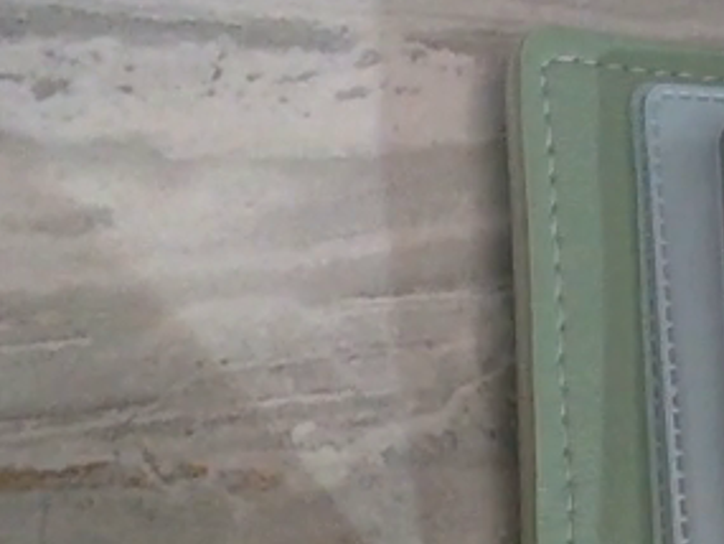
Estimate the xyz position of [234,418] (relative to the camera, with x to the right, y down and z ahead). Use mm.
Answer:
(-11, 13, 92)

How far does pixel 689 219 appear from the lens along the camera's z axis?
100mm

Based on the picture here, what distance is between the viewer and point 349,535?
92 mm

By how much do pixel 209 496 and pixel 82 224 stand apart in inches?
1.05

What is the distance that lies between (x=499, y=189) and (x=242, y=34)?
30mm

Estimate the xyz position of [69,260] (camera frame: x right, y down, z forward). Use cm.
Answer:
(-2.5, -0.1, 9.0)

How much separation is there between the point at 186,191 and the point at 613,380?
0.044m

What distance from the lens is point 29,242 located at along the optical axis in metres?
0.089

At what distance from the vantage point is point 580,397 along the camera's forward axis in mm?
95

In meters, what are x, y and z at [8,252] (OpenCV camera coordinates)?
(-0.030, -0.002, 0.089)

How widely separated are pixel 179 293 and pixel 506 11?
4.6 centimetres

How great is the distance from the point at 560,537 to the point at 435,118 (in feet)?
0.143

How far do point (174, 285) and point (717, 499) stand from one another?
0.056 meters

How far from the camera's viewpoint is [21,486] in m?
0.085

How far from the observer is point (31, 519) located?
0.085m

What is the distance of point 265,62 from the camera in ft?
0.323

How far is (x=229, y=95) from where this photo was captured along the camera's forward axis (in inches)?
3.82

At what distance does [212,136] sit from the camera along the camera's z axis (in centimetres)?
9.6
